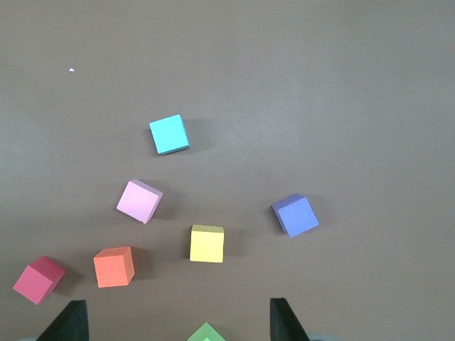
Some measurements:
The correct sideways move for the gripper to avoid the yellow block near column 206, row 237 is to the left.
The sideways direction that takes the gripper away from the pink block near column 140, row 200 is right.
